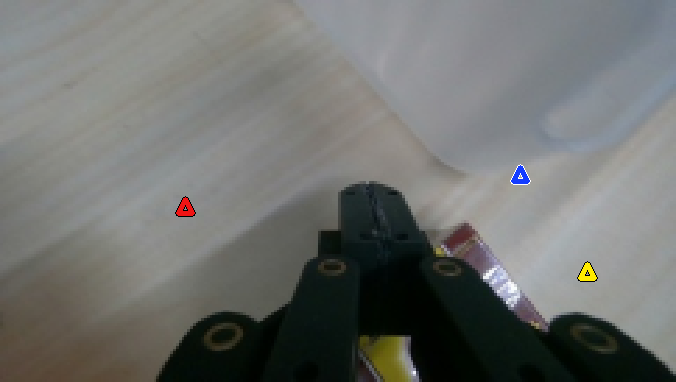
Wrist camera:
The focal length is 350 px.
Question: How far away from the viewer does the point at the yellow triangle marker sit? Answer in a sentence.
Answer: The distance from the camera to the point at the yellow triangle marker is 0.13 m.

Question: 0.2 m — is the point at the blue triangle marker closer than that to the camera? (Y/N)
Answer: Y

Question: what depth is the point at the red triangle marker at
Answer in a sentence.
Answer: The estimated depth of the point at the red triangle marker from the camera is 0.12 m.

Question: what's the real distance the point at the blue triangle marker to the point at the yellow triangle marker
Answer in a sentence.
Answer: As the crow flies, the point at the blue triangle marker to the point at the yellow triangle marker is 0.04 m.

